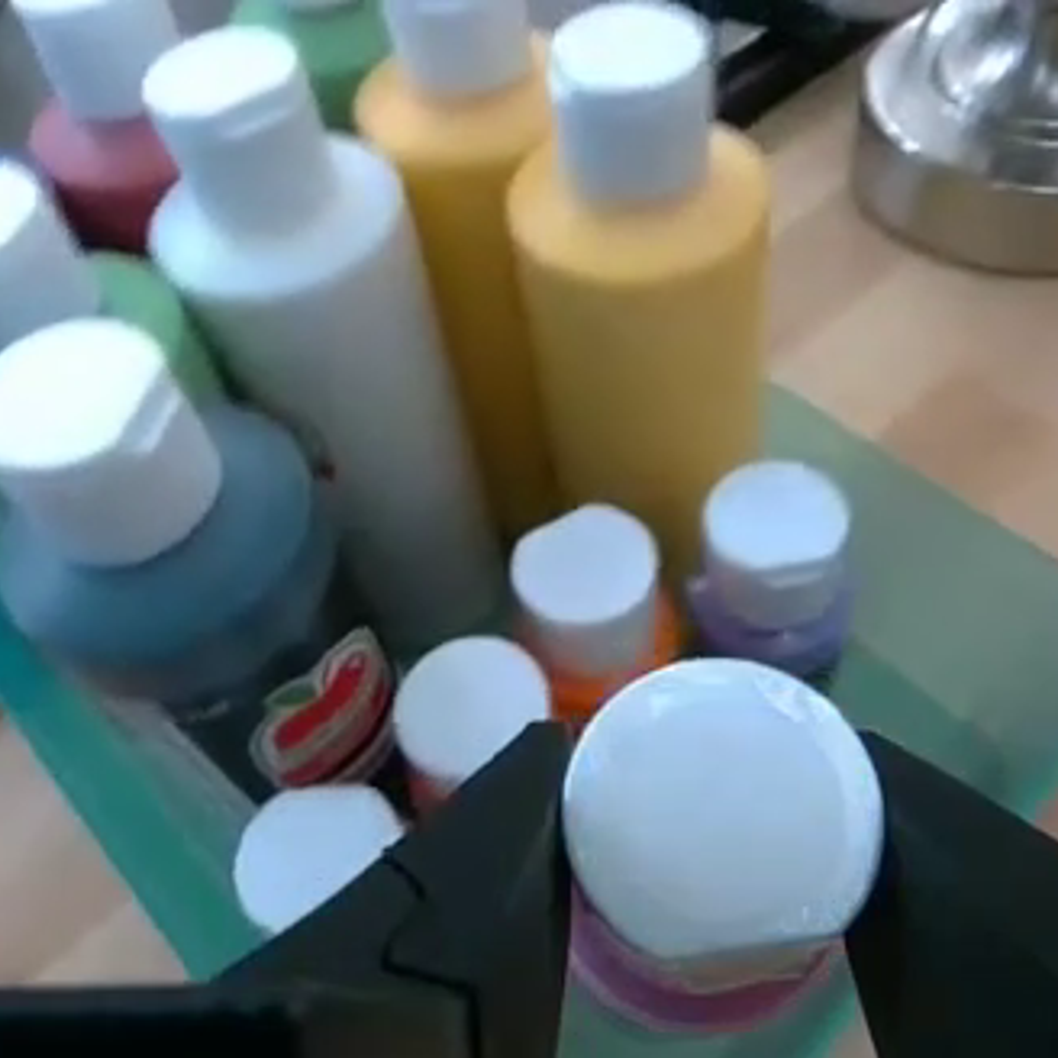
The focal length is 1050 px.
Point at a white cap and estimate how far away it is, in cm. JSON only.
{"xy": [85, 433], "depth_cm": 13.4}
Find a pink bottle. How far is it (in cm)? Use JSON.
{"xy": [85, 156], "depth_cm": 21.1}
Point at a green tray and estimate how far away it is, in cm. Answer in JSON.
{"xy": [995, 659], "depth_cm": 28.5}
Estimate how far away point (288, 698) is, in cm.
17.1
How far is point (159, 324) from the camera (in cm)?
18.4
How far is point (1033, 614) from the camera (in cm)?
22.9
